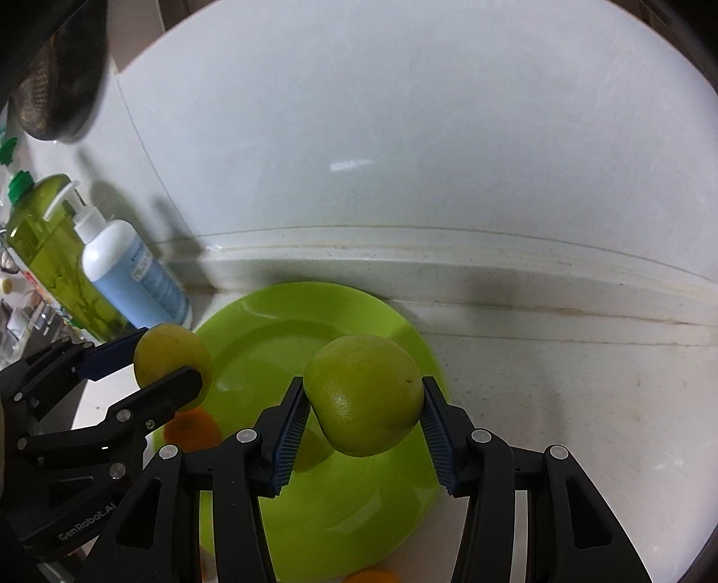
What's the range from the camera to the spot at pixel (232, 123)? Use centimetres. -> 13.6
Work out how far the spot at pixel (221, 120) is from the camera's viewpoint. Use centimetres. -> 13.3
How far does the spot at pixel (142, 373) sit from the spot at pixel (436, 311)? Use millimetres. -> 209
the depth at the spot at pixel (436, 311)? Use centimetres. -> 21.7
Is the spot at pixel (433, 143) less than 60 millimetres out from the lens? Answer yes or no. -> No.
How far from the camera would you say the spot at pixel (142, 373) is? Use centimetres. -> 10.9
